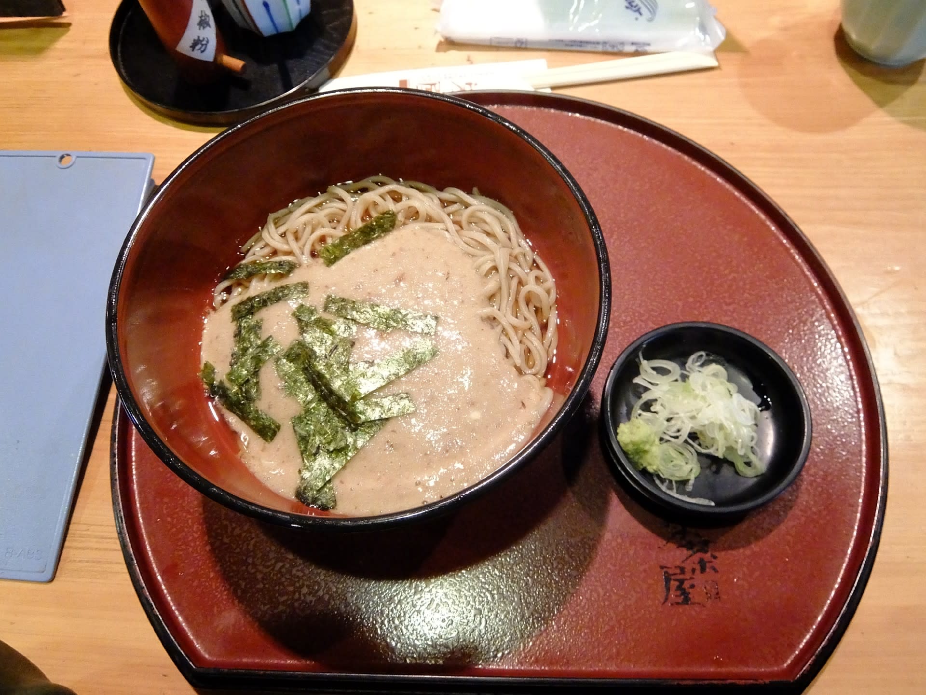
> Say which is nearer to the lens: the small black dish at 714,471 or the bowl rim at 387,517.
the bowl rim
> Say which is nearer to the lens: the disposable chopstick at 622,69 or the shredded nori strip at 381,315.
the shredded nori strip
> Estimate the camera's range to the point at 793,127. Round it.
14 inches
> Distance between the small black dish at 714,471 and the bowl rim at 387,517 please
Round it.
6 inches
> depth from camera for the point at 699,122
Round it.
14 inches
